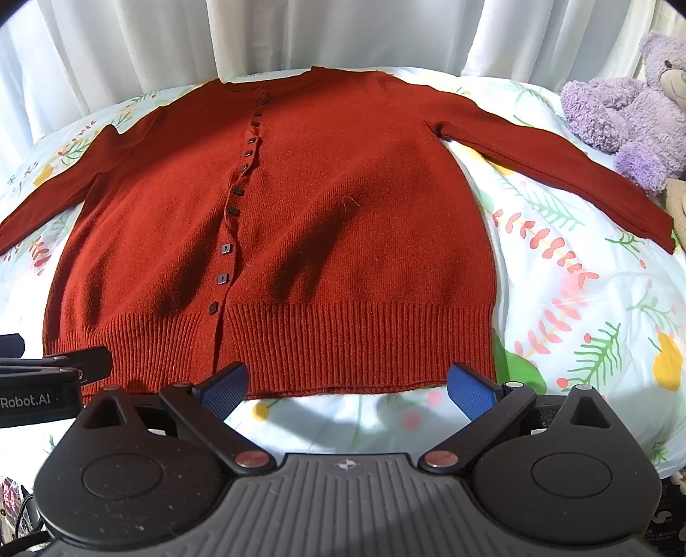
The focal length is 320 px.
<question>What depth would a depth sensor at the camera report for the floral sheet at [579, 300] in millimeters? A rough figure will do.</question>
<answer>228mm or so.</answer>
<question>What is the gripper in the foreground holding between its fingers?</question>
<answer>The gripper's fingers are open and it isn't holding anything between them.</answer>
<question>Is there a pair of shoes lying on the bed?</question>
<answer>No, there are no shoes on the bed.</answer>
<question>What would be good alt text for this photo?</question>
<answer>A red button-up cardigan is spread out on a bed with a leafy print, with a robot gripper in the foreground.</answer>
